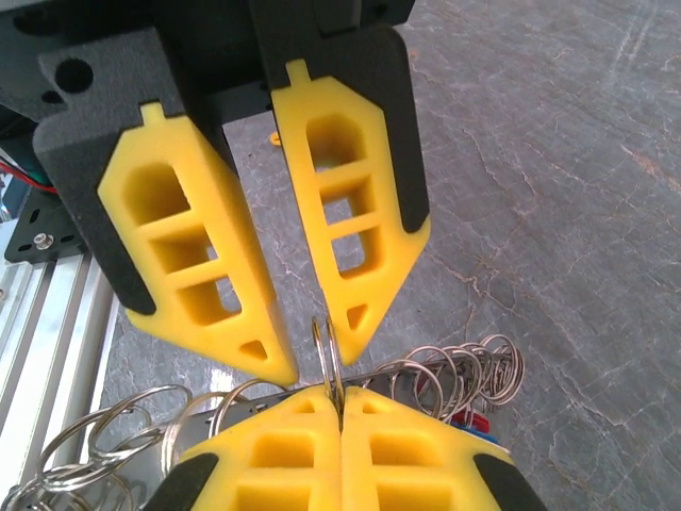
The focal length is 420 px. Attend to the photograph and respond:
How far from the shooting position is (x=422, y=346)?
239 mm

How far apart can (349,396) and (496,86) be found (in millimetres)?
369

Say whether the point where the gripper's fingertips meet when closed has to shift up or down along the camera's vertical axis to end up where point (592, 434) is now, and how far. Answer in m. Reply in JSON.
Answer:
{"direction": "down", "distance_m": 0.056}

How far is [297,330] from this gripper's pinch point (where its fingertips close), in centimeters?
17.1

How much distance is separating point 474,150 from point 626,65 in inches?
6.86

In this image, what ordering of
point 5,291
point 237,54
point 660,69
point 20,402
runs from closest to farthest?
point 237,54
point 20,402
point 5,291
point 660,69

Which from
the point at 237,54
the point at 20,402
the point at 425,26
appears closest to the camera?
the point at 237,54

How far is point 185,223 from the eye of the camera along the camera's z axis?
80 millimetres

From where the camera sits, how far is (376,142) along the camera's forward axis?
8.3 cm

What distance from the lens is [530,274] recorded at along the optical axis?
0.858ft

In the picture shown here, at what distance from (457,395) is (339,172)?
15.6 centimetres

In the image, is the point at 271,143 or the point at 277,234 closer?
the point at 277,234

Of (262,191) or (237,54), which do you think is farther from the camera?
(262,191)

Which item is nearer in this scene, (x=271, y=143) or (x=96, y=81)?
(x=96, y=81)

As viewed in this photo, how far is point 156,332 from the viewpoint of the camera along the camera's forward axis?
0.086 metres

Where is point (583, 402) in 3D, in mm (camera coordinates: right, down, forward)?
(124, 78, 214)

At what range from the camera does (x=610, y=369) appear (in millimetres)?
221

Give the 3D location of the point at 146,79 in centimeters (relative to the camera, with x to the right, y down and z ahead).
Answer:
(-3.5, -3.1, 7.3)

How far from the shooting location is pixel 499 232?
283 millimetres

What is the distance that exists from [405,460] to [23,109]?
10.6 cm

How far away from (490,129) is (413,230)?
0.293 meters

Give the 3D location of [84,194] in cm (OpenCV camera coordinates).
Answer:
(-4.8, -1.1, 7.6)

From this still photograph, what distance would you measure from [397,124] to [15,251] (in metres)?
0.370

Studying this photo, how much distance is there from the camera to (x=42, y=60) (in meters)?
0.071

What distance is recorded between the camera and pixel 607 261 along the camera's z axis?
0.259 meters

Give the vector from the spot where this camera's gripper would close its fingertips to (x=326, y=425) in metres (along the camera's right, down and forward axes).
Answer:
(-0.004, -0.005, -0.021)

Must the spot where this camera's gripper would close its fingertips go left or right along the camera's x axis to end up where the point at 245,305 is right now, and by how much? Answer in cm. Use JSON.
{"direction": "left", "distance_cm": 2.1}
